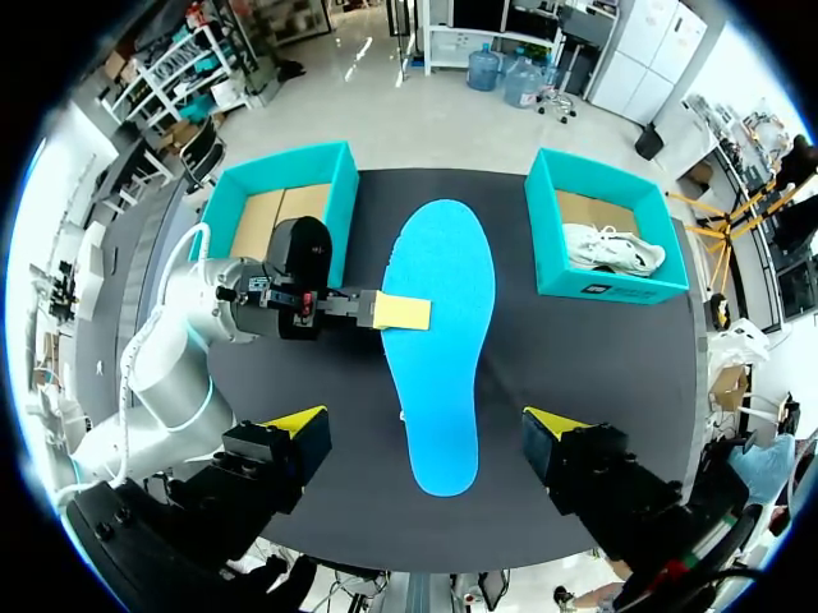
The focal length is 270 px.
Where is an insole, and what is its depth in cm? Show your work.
Location: (441, 264)
Opposite edges: (385, 348), (481, 348)
Span in the image = 481 − 385 = 96 px
Physical span ≈ 7.3 cm
Depth = focal length × physical span ÷ span in the image = 270 × 7.3 ÷ 96 = 20.5 cm
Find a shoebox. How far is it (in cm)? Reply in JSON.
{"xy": [569, 188], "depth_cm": 57.1}
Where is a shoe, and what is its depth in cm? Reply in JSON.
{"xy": [623, 252], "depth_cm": 44.3}
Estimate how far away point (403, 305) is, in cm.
19.1
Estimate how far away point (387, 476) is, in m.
0.462
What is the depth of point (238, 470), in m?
0.052
